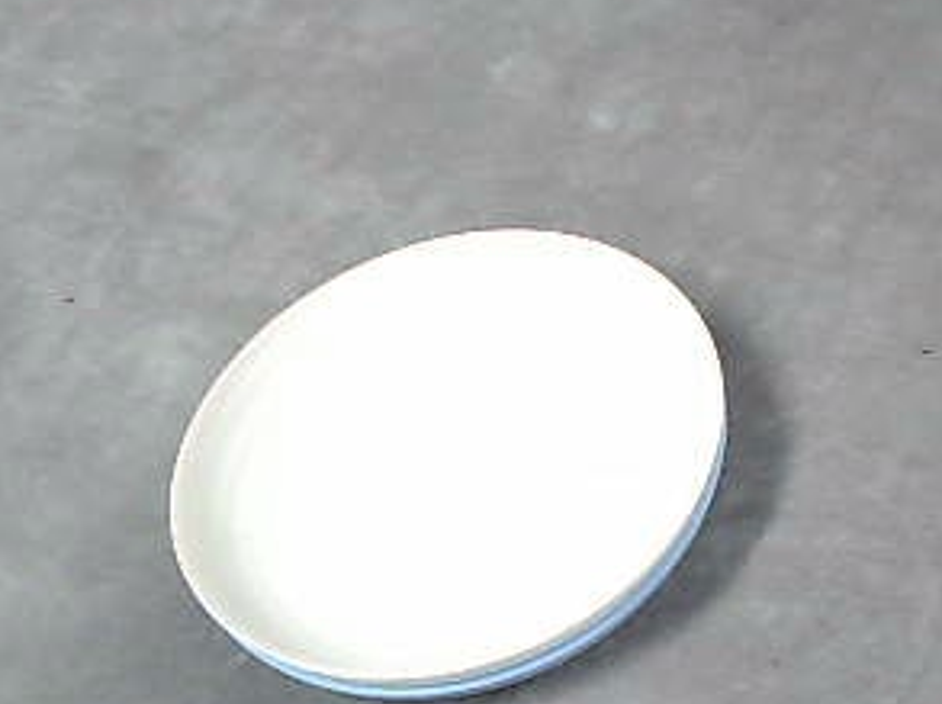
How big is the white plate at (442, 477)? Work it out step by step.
True size ~ 19.8 cm
Opposite edges: (177, 558), (720, 377)
Size in the image = sqrt((720 - 177)**2 + (558 - 377)**2) = 572 px
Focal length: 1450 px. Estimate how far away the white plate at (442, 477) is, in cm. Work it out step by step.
Distance from the camera = focal length * true size / size in the image = 1450 * 19.8 / 572 = 50.2 cm
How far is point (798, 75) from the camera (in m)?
0.62
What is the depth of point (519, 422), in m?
0.53
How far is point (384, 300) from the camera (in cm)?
56.9
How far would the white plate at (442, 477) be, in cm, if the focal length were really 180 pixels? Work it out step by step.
Distance from the camera = focal length * true size / size in the image = 180 * 19.8 / 572 = 6.2 cm
